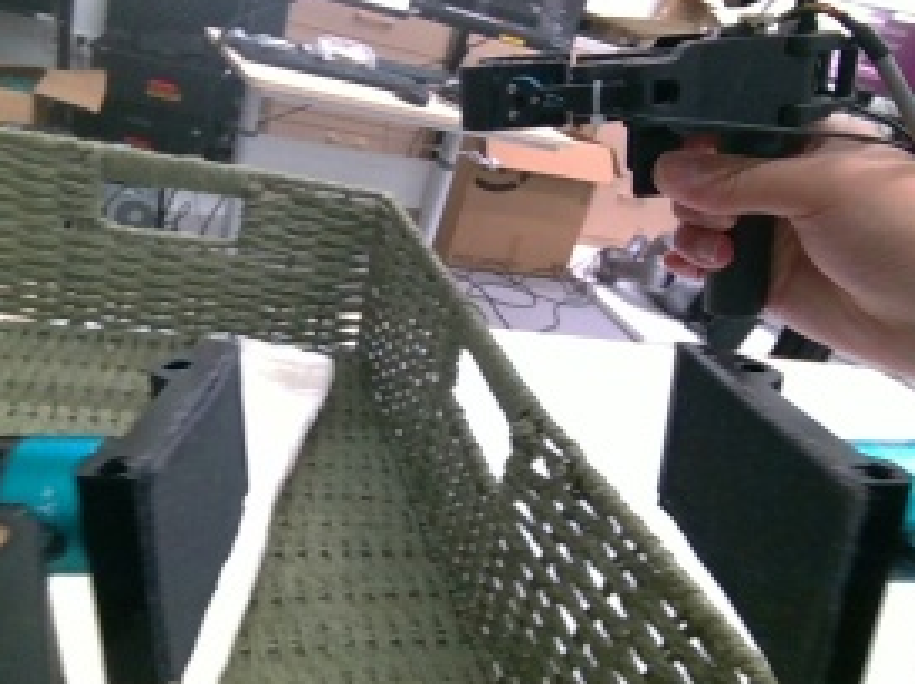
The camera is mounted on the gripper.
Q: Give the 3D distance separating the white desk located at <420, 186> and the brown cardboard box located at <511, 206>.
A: Approx. 0.577 meters.
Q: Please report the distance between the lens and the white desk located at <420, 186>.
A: Approx. 2.141 meters.
